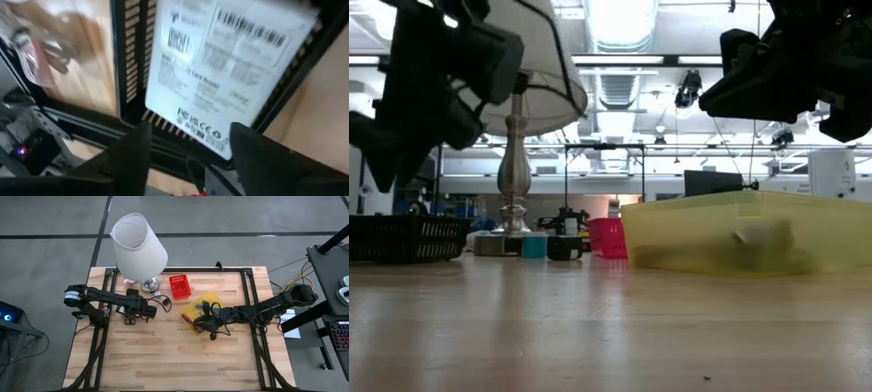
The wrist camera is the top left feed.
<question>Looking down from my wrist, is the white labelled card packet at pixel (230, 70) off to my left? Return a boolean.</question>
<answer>False</answer>
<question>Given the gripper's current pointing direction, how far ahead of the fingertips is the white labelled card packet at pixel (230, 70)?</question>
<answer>~4.1 cm</answer>
